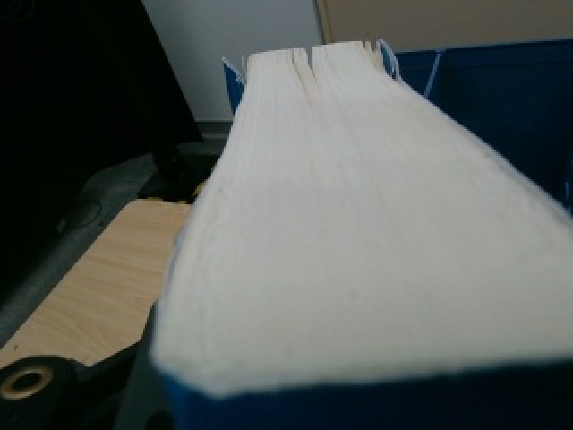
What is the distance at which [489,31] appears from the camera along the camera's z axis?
123.9cm

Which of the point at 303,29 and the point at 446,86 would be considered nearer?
the point at 446,86

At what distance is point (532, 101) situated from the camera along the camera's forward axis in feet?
0.80

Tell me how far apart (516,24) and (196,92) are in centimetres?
127.2

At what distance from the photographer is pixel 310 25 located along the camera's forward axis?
1.41 metres

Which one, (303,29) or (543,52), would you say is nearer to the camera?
(543,52)

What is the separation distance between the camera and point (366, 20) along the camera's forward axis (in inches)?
52.77

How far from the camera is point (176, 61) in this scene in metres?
1.68

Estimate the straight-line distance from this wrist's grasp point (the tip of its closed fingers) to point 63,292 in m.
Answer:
0.60

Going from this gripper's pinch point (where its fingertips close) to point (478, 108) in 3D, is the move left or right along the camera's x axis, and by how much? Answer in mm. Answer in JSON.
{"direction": "right", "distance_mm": 121}

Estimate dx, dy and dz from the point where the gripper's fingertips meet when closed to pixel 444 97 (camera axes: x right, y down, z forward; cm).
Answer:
(9.9, -8.6, 15.1)

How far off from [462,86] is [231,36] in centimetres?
144.7

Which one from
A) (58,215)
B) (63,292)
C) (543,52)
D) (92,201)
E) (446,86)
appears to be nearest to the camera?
(543,52)

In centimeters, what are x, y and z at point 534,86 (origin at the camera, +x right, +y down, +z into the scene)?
(15.2, -7.9, 23.7)

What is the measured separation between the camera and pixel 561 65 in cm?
22.4

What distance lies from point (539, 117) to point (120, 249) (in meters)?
0.58

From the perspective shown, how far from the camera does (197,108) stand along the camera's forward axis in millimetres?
1850

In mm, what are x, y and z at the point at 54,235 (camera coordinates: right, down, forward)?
(-994, 88, 1656)

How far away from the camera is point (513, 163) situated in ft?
0.92

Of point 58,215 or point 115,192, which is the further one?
point 115,192

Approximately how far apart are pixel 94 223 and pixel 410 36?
149.9 cm

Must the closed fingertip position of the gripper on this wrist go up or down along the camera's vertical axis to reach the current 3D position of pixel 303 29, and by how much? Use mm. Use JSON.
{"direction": "up", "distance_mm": 686}

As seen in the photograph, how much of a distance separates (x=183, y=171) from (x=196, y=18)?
2.048 ft

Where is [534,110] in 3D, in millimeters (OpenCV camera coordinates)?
(158, -67, 246)

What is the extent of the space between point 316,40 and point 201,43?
483 millimetres

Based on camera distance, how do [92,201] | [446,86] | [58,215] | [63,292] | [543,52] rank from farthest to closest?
[92,201]
[58,215]
[63,292]
[446,86]
[543,52]

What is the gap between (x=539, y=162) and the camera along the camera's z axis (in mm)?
270
